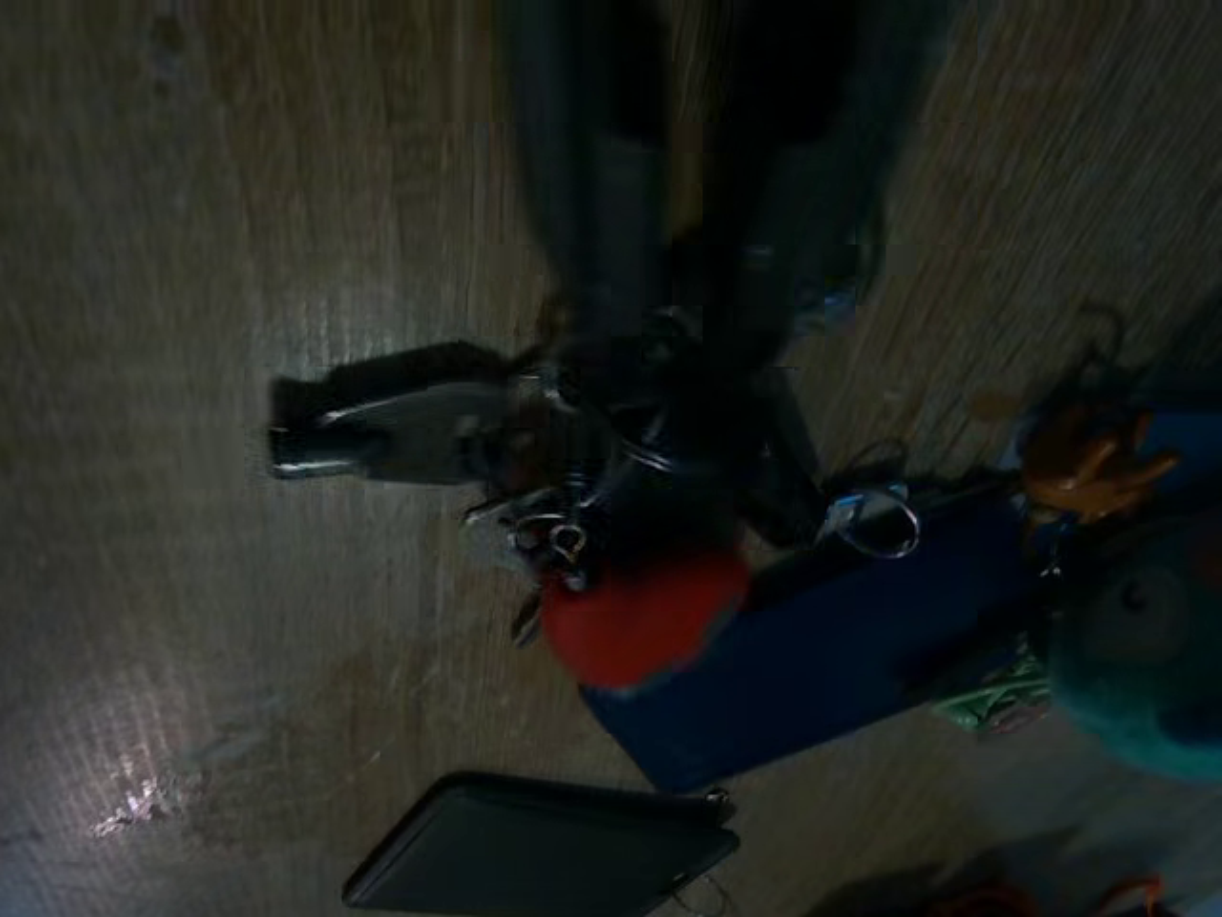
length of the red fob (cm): 3.7
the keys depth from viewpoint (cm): 12.7
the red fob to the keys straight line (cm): 2.5
